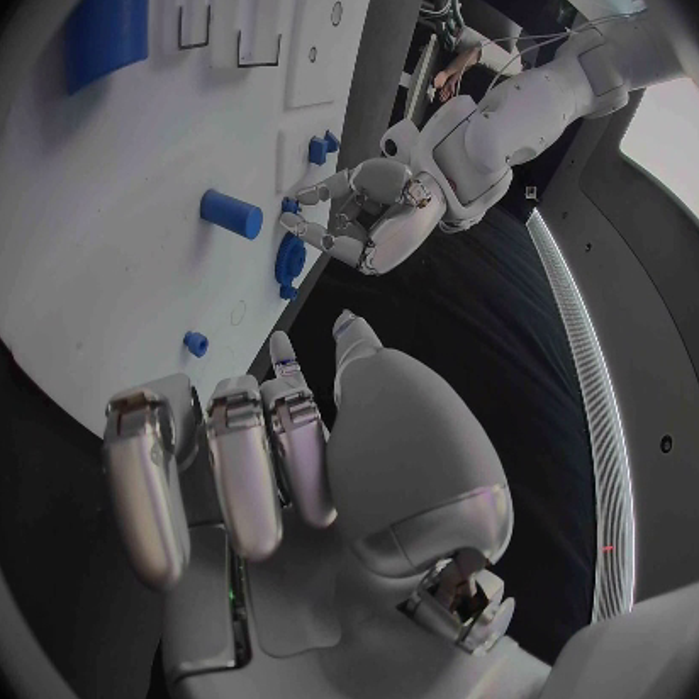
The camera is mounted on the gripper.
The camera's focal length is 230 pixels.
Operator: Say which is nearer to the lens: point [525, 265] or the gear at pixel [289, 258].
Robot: The gear at pixel [289, 258]
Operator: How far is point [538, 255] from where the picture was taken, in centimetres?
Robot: 128.8 cm
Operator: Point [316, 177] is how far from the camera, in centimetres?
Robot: 27.2 cm
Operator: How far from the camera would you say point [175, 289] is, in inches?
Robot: 4.6 in
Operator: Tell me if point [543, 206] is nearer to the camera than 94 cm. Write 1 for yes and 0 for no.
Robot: 0
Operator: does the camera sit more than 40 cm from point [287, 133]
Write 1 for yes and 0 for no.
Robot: 0
